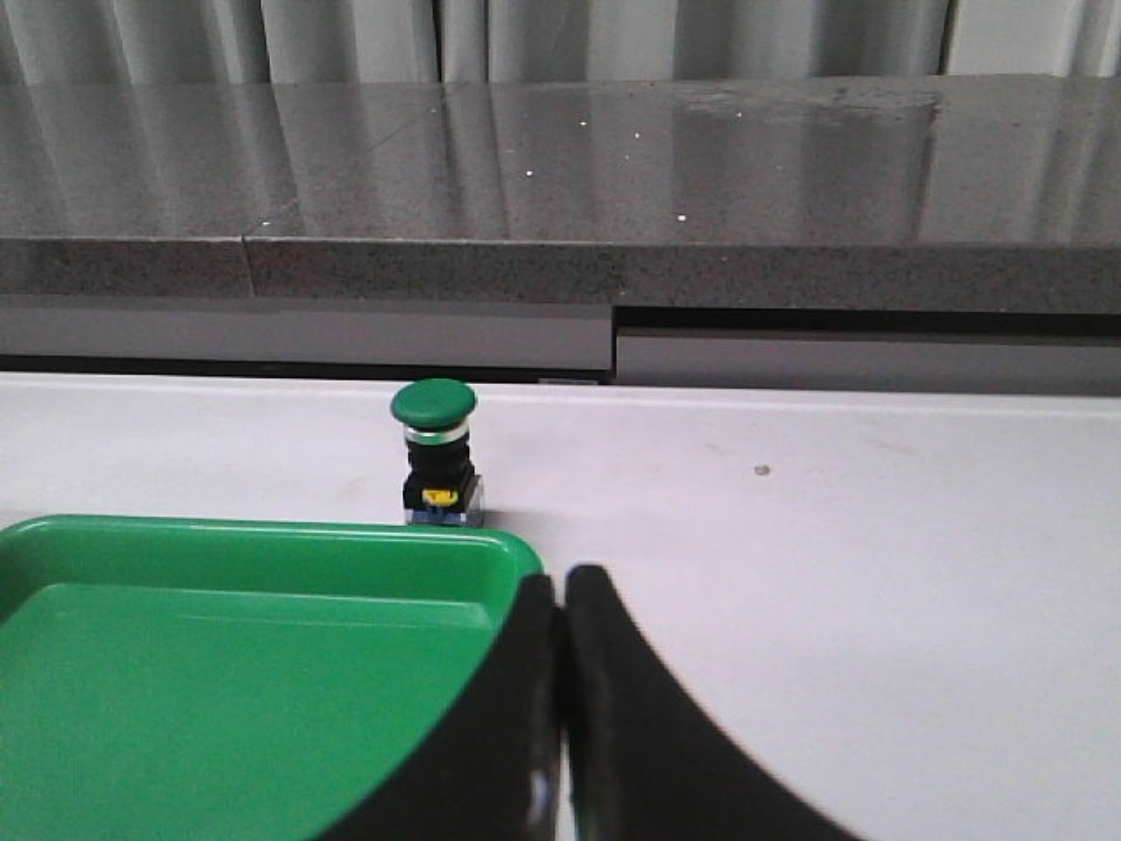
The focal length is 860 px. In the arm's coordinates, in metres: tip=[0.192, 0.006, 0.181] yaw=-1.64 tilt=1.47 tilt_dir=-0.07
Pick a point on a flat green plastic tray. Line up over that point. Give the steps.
Flat green plastic tray: pixel (228, 647)
Where the gripper would land: below the picture
Error right in the picture ≈ -0.144 m
Error up in the picture ≈ 0.184 m
Picture right, in the arm's axes = (cos(yaw), sin(yaw)) = (cos(-1.64), sin(-1.64)) = (-0.069, -0.998)
Picture up, in the arm's axes = (-sin(yaw), cos(yaw)) = (0.998, -0.069)
Move = error right × picture right + error up × picture up = -0.144 × (-0.069, -0.998) + 0.184 × (0.998, -0.069) = (0.194, 0.131) m
Target = tip + move = (0.192, 0.006) + (0.194, 0.131) = (0.386, 0.137) m
Distance to move = √(0.194² + 0.131²) = 0.234 m
Lined up before moving (within 0.02 m)? 0.234 ≥ 0.02, so no
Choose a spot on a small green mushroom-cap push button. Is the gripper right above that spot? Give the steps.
Small green mushroom-cap push button: pixel (435, 405)
Where the gripper would land: below the picture
Error right in the picture ≈ -0.060 m
Error up in the picture ≈ 0.248 m
Picture right, in the arm's axes = (cos(yaw), sin(yaw)) = (cos(-1.64), sin(-1.64)) = (-0.069, -0.998)
Picture up, in the arm's axes = (-sin(yaw), cos(yaw)) = (0.998, -0.069)
Move = error right × picture right + error up × picture up = -0.060 × (-0.069, -0.998) + 0.248 × (0.998, -0.069) = (0.252, 0.043) m
Target = tip + move = (0.192, 0.006) + (0.252, 0.043) = (0.444, 0.049) m
Distance to move = √(0.252² + 0.043²) = 0.256 m
Lined up (within 0.02 m)? 0.256 ≥ 0.02, so no
